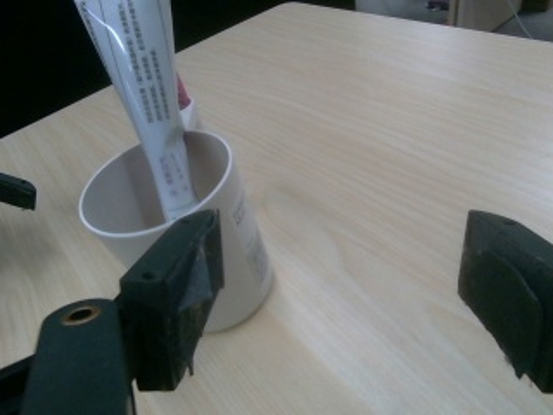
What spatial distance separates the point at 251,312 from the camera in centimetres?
23.0

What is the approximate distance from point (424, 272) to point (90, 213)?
0.187 m

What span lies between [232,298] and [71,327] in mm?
156

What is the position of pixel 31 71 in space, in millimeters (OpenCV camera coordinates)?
(-360, -201, 583)

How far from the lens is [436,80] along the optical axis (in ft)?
1.226

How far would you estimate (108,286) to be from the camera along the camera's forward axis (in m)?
0.280

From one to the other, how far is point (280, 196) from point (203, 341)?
0.126 meters

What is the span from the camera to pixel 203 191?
22.8cm

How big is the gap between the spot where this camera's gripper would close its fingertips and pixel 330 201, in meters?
0.178

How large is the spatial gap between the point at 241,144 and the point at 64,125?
0.847 feet

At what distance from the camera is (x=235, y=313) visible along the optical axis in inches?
8.81

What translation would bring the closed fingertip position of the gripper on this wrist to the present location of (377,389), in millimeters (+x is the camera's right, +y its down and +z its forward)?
(33, 86, 76)

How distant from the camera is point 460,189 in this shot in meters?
0.265

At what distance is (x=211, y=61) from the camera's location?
1.738 ft

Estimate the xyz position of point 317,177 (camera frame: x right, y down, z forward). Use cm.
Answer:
(3.4, -2.5, 31.0)

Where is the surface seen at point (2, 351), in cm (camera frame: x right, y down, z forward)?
(-18.0, 9.5, 26.2)

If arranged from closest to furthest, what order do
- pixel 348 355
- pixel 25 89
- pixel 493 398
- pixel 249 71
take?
pixel 493 398 < pixel 348 355 < pixel 249 71 < pixel 25 89

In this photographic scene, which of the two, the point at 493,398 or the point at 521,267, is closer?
the point at 521,267

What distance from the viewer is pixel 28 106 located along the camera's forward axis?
59.7 centimetres

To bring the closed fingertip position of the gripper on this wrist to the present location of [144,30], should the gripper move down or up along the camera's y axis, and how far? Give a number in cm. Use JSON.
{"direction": "up", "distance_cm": 8.5}

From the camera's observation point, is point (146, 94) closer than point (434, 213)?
Yes

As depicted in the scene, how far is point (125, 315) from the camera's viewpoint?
70mm

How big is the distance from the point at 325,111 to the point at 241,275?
22.6cm

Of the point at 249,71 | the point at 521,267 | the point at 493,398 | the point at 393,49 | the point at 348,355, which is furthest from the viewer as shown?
the point at 249,71

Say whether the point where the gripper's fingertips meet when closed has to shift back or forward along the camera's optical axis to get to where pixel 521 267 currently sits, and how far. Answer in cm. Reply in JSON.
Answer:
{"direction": "back", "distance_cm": 3.9}

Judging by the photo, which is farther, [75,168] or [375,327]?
[75,168]

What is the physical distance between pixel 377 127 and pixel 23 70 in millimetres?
533
